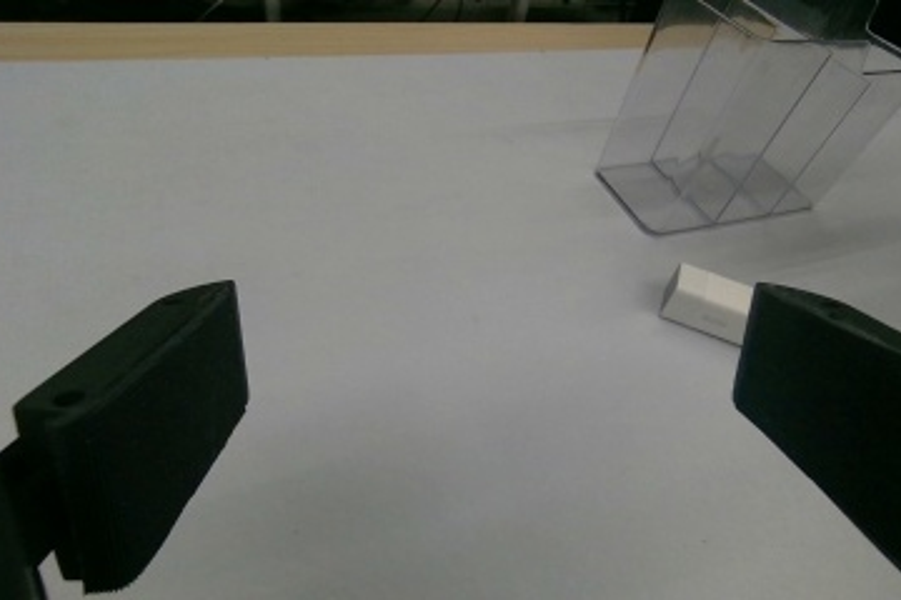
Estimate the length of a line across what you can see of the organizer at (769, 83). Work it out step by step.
Real span ≈ 13.6 cm
Edge pixels: (619, 116), (889, 116)
Span in pixels = 889 − 619 = 270 px
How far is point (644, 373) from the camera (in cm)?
22.1
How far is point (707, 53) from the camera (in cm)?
23.3
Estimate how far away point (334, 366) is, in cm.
20.1
